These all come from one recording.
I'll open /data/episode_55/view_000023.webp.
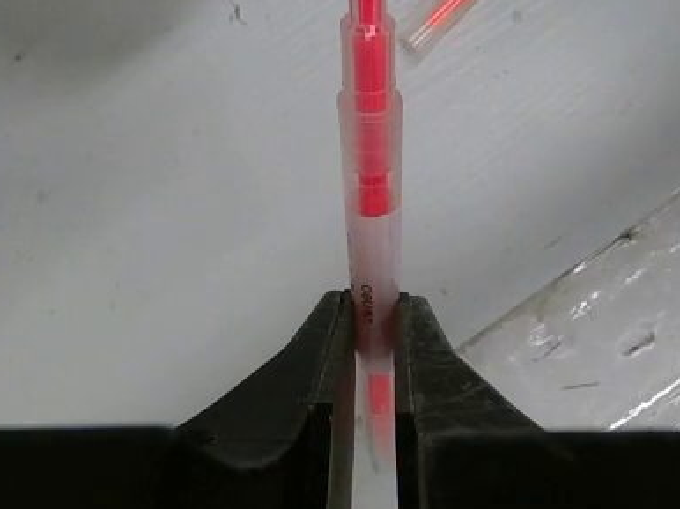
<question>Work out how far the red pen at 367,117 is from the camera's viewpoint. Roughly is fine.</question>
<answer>The camera is separated from the red pen at 367,117 by 10cm.</answer>
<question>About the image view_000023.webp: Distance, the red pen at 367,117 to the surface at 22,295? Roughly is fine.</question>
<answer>The real-world distance between the red pen at 367,117 and the surface at 22,295 is approximately 25cm.</answer>
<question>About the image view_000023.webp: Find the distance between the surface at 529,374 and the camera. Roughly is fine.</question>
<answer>The camera sees the surface at 529,374 at a depth of 33cm.</answer>
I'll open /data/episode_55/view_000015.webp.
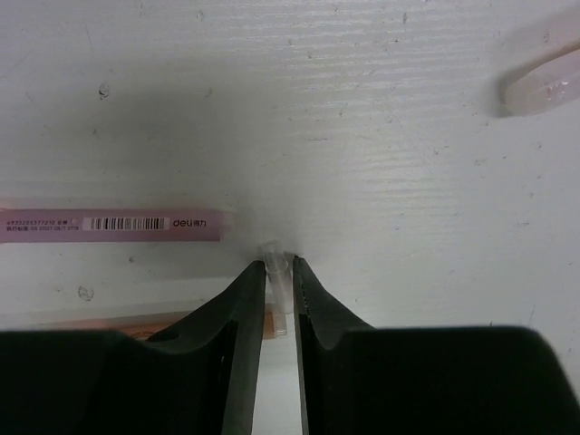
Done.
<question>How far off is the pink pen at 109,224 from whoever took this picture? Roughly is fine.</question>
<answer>From the lens, the pink pen at 109,224 is about 12cm away.</answer>
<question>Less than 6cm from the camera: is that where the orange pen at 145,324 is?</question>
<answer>no</answer>
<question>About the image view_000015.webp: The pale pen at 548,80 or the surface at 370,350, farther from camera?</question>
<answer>For the pale pen at 548,80 versus the surface at 370,350, the deeper object is the pale pen at 548,80.</answer>
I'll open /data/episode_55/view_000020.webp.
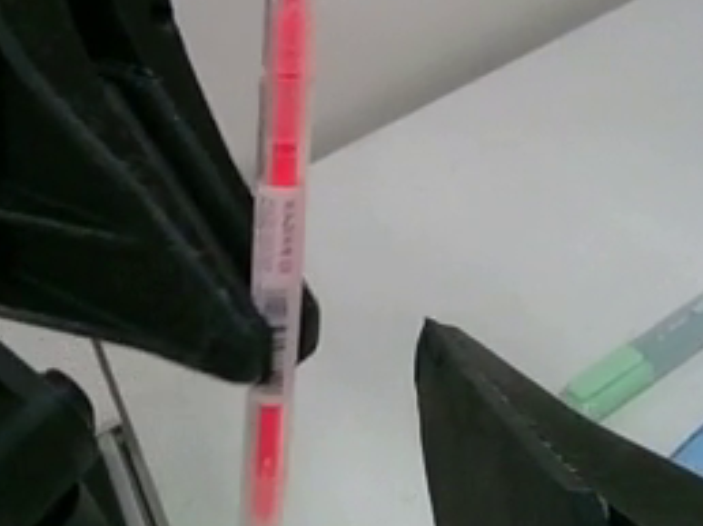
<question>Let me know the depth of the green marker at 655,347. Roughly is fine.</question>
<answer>The estimated depth of the green marker at 655,347 from the camera is 56cm.</answer>
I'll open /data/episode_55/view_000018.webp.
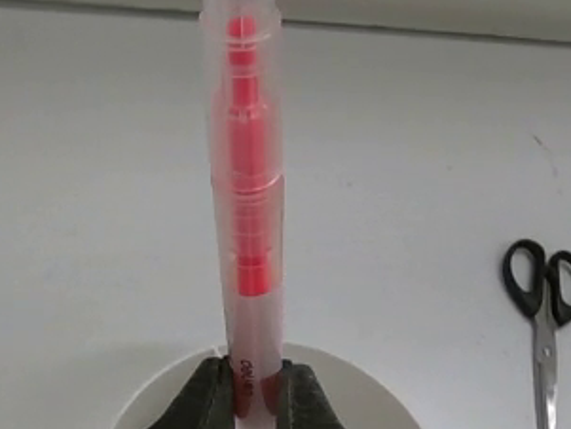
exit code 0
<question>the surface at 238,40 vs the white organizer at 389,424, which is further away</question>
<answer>Between the surface at 238,40 and the white organizer at 389,424, the object deeper in the scene is the white organizer at 389,424.</answer>
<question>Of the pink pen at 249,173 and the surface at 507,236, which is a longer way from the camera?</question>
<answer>Between the pink pen at 249,173 and the surface at 507,236, the one lying at greater depth is the surface at 507,236.</answer>
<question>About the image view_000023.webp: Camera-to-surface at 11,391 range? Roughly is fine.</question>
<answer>The estimated depth of the surface at 11,391 from the camera is 32cm.</answer>
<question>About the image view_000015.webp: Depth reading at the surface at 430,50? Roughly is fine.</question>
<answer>The surface at 430,50 is at a depth of 11cm.</answer>
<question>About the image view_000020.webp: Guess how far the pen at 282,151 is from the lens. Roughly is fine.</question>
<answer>The pen at 282,151 sits 20cm from the camera.</answer>
